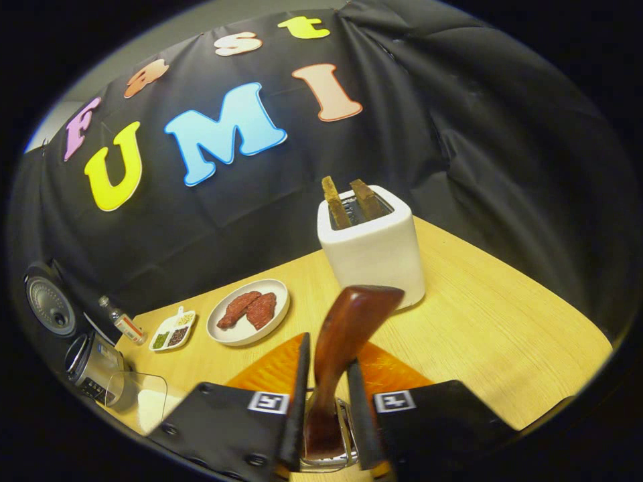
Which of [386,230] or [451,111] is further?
[451,111]

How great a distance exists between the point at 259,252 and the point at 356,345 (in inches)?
24.52

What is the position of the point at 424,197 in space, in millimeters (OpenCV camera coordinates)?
(373, -180, 702)

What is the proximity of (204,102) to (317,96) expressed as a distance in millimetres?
375

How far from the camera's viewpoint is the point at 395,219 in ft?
0.769

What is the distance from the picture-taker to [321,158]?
0.624 meters

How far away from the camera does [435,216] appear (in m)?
0.700

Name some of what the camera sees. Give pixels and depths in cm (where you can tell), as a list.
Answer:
- holder (329,456)
- spoon (345,341): 8.8 cm

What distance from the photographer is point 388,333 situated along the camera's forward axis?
0.269 meters

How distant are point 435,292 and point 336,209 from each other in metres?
0.221

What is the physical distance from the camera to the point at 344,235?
0.789 feet

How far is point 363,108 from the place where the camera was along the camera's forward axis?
58.9 centimetres

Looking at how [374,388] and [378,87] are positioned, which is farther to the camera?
[378,87]

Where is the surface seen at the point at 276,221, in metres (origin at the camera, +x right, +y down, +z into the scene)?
(-0.139, -0.070, 0.655)

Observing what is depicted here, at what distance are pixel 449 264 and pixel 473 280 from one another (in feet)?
0.238

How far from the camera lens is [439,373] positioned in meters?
0.175

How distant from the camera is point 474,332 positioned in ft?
0.666

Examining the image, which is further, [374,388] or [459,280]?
[459,280]
